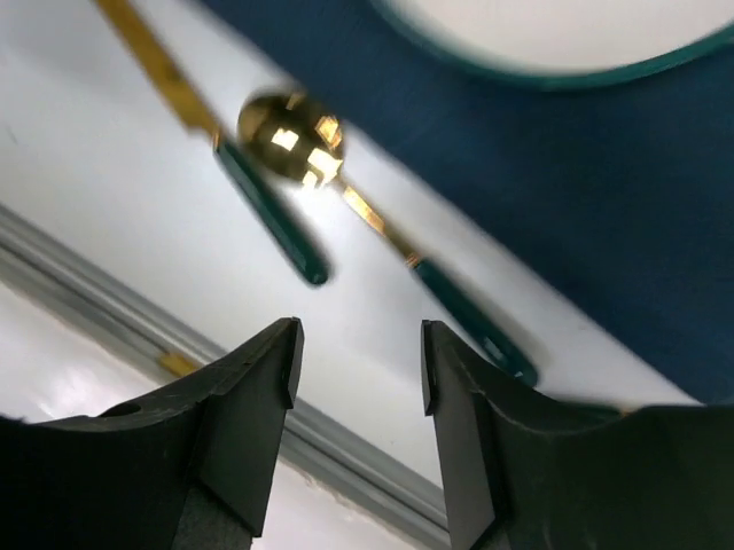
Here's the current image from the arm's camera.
### need to line the fingers up with the gold blade located at (x=166, y=77), which way, left or right?
(1) left
(2) right
1

### need to line the fingers up with the spoon located at (x=287, y=132), which way, left or right?
(1) left
(2) right
1

### How far is the gold blade located at (x=166, y=77) in front of your fingers, counting only the direction they point?
(1) 2.3 inches
(2) 4.5 inches
2

### In the approach direction, what's the distance between the fingertips and the spoon located at (x=287, y=132)?
(1) 3.5 inches
(2) 7.7 inches
(3) 1.6 inches
(4) 0.7 inches
1

